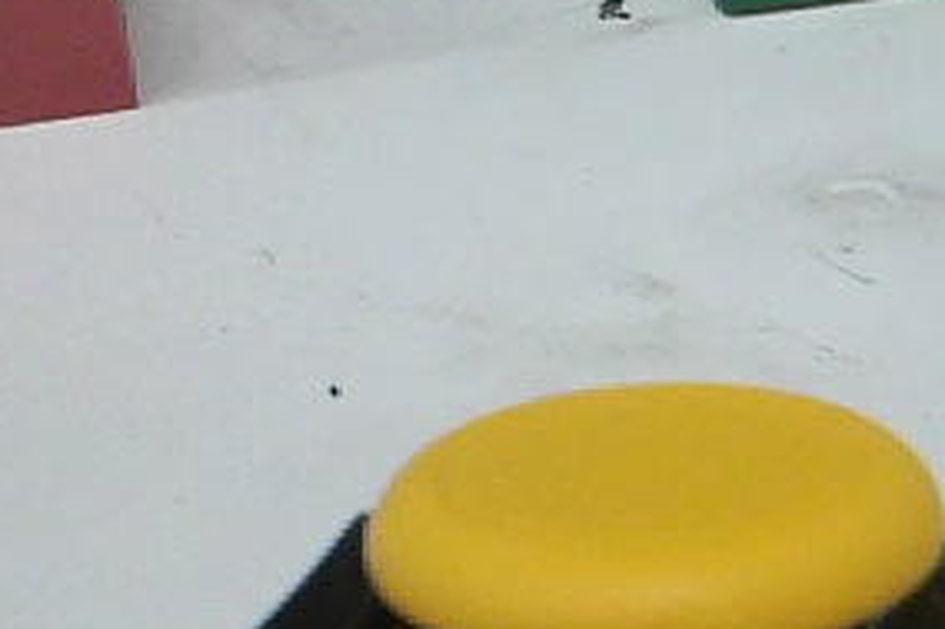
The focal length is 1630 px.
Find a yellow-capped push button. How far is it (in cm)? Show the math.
Pixel: (697, 530)
Opposite edges: (372, 573), (935, 491)
Size in pixels = sqrt((935 - 372)^2 + (573 - 491)^2) = 569 px
Actual size ≈ 3.8 cm
Distance = focal length * actual size / size in pixels = 1630 * 3.8 / 569 = 10.9 cm
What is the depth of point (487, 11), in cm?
29.4
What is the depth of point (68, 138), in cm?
26.0
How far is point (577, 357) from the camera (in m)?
0.225
